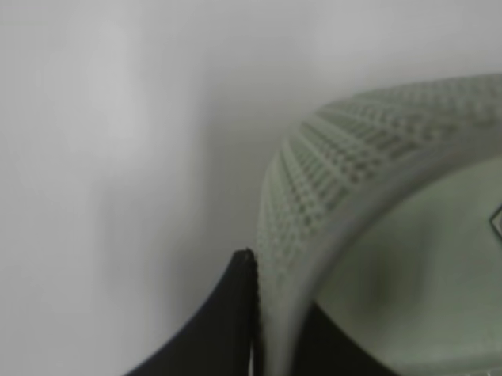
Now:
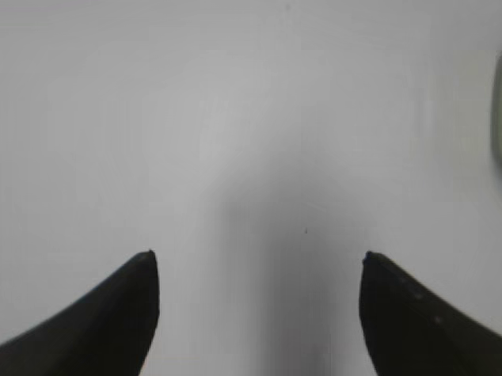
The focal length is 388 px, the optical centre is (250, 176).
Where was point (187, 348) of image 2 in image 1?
out of view
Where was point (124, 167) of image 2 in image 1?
out of view
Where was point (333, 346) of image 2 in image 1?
out of view
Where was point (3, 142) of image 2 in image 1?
out of view
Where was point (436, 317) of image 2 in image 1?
on the gripper
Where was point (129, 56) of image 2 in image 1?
out of view
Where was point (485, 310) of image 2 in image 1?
out of view
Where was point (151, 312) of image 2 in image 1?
on the gripper
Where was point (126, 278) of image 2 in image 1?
on the gripper
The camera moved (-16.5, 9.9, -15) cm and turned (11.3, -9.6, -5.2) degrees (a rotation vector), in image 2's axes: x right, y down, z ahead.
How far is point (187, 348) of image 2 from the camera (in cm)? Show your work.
Same point in image 1: out of view, so can't triangulate
Depth ~ 34.1 cm
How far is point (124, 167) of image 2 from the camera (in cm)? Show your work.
Same point in image 1: out of view, so can't triangulate
Depth ~ 33.6 cm
